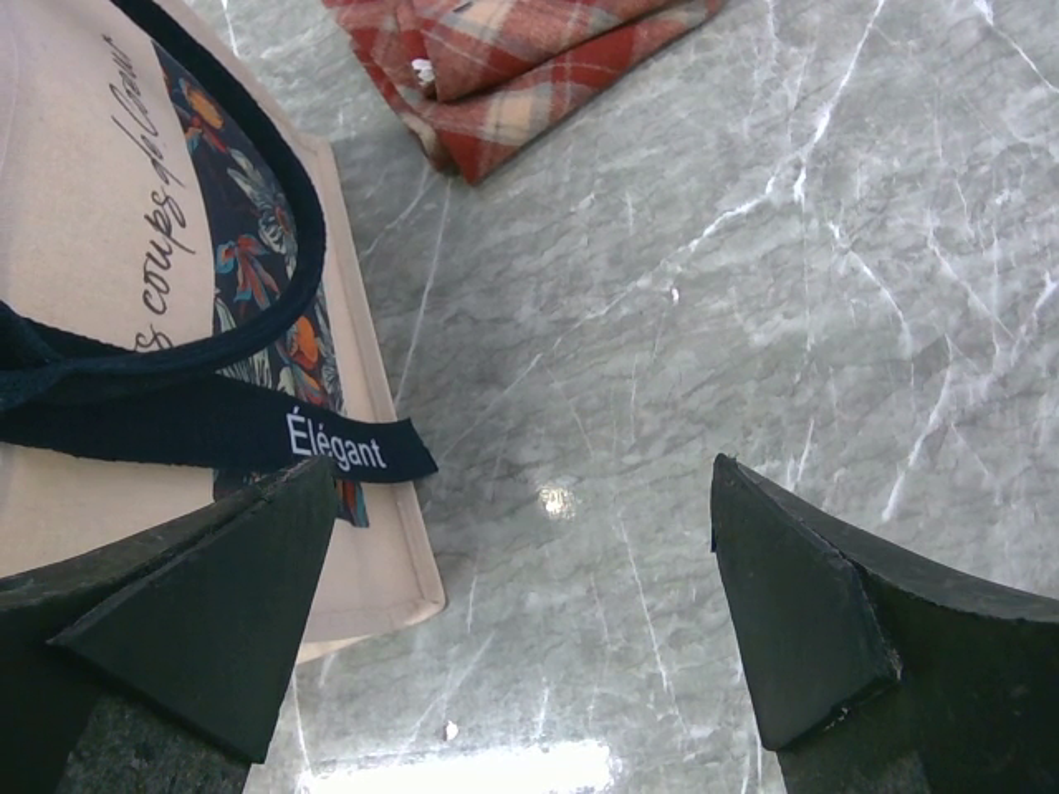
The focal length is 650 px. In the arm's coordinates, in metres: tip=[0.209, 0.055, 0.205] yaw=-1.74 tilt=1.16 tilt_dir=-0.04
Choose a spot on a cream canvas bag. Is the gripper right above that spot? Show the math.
Cream canvas bag: pixel (111, 257)
Going straight down, the gripper lands at: (649, 527)
Error right in the picture ~ -0.150 m
Error up in the picture ~ 0.080 m
Picture right, in the arm's axes = (cos(yaw), sin(yaw)) = (cos(-1.74), sin(-1.74)) = (-0.168, -0.986)
Picture up, in the arm's axes = (-sin(yaw), cos(yaw)) = (0.986, -0.168)
Move = error right * picture right + error up * picture up = -0.150 * (-0.168, -0.986) + 0.080 * (0.986, -0.168) = (0.104, 0.134) m
New position = tip + move = (0.209, 0.055) + (0.104, 0.134) = (0.313, 0.189) m
Distance to move = sqrt(0.104**2 + 0.134**2) = 0.170 m
Lined up (within 0.02 m)? 0.170 >= 0.02, so no
